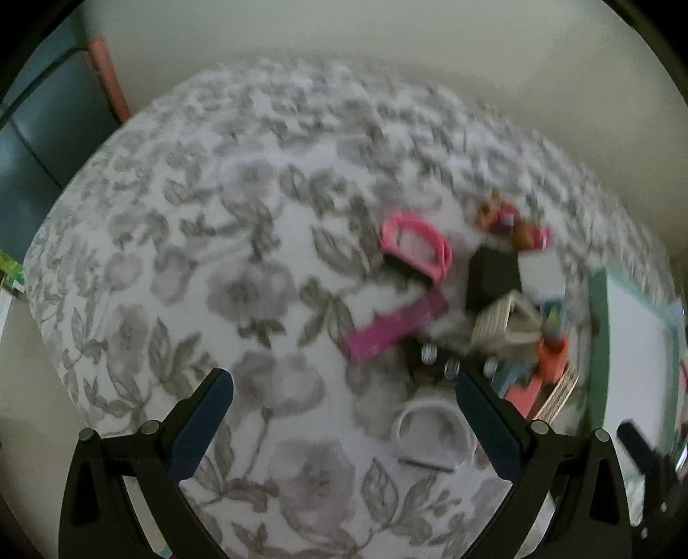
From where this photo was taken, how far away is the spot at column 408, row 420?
It's roughly 16.1 centimeters from the lens.

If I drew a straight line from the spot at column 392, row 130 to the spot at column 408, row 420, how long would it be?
~30.8 centimeters

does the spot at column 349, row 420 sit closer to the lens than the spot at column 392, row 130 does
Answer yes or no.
Yes

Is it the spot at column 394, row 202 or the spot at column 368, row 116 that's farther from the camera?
That would be the spot at column 368, row 116.

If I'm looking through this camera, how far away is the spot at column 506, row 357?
About 17.4 centimeters from the camera.

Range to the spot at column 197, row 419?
Close to 7.3 centimeters.

